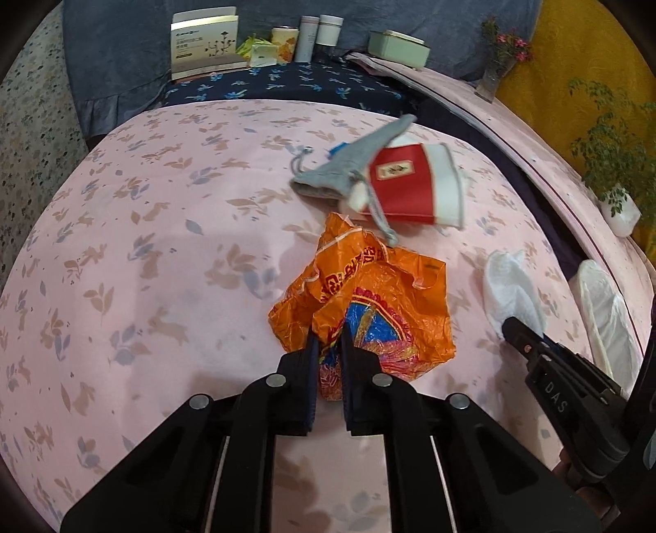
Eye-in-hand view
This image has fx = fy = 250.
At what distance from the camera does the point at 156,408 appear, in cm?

9.5 cm

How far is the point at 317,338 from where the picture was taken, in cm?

10.3 cm

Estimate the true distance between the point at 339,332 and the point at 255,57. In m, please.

0.797 m

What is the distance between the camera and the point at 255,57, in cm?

52.7 cm

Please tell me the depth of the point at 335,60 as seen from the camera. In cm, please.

71.1 cm

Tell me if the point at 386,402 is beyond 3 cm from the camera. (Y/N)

Y

